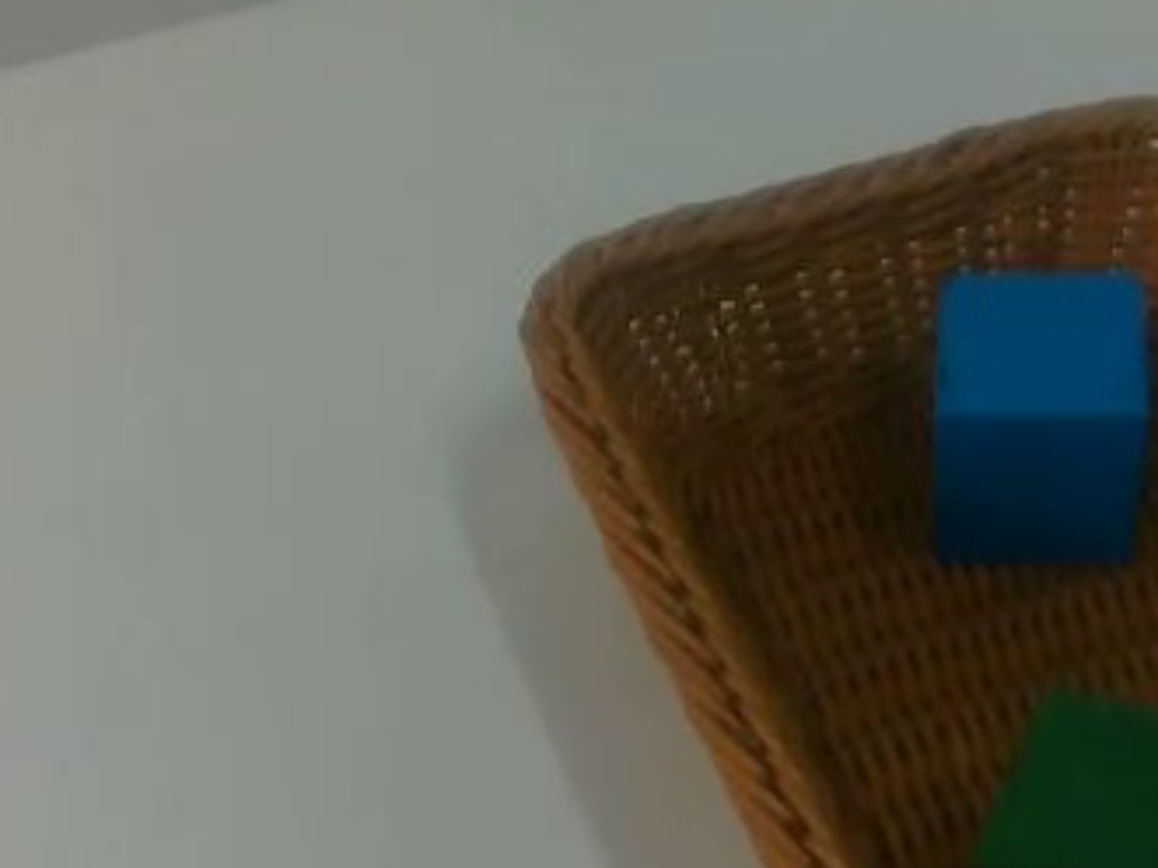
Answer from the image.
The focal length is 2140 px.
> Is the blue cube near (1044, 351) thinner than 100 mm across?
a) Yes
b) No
a
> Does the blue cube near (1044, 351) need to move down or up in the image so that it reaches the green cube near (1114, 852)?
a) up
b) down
b
